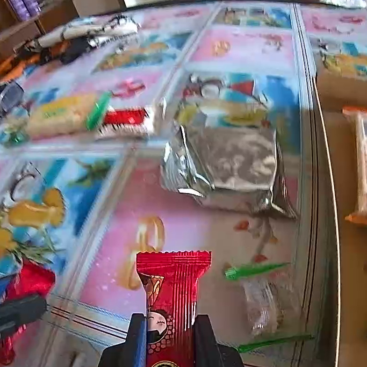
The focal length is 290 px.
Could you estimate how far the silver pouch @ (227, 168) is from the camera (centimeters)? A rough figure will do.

19 centimeters

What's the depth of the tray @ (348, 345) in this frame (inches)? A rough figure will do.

5 inches

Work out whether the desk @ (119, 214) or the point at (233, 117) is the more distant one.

the point at (233, 117)

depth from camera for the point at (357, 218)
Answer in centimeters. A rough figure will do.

15 centimeters

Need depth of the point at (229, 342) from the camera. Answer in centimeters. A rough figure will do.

14 centimeters

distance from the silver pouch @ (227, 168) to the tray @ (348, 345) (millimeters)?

131 millimeters

